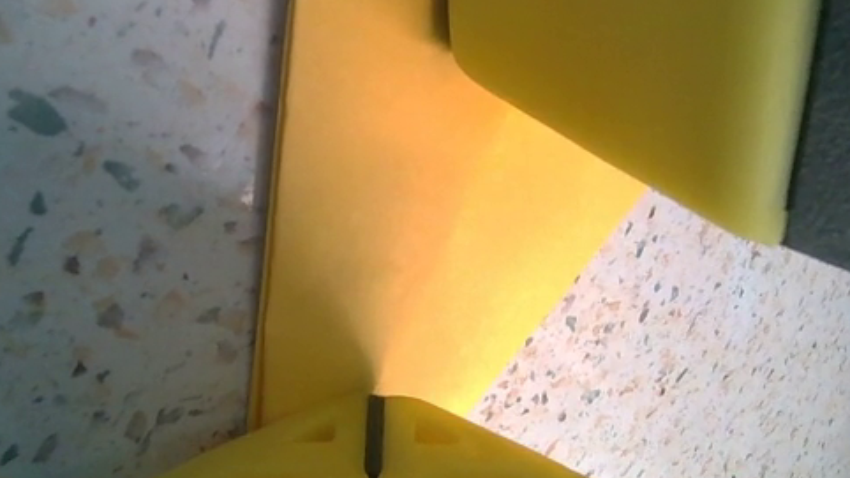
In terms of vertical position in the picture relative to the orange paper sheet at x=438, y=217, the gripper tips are further down.
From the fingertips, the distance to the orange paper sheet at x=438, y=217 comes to 0.031 m.
